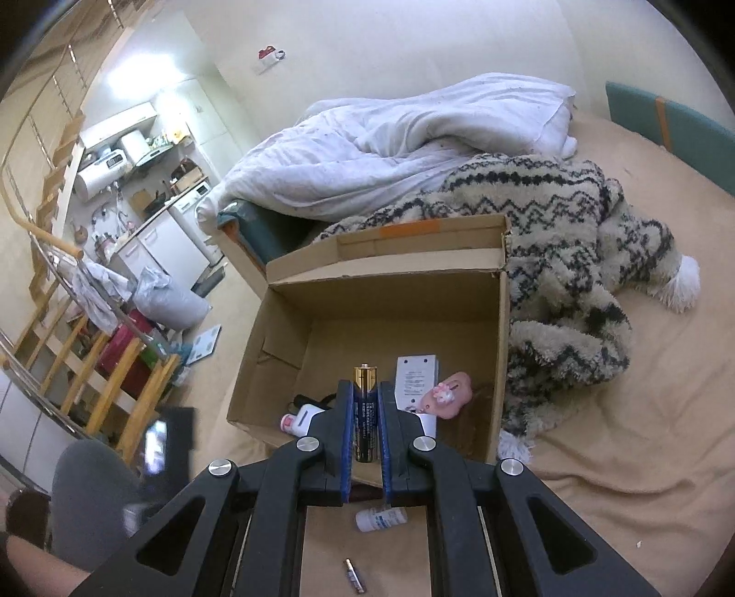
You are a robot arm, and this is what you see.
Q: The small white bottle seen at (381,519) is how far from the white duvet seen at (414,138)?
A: roughly 76.9 cm
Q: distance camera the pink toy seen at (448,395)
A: roughly 25.4 cm
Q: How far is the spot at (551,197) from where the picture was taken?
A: roughly 32.8 cm
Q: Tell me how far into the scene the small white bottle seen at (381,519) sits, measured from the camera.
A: roughly 22.3 cm
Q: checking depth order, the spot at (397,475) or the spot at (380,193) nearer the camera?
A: the spot at (397,475)
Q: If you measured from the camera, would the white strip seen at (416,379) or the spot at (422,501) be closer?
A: the spot at (422,501)
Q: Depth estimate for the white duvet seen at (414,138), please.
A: roughly 61.0 cm
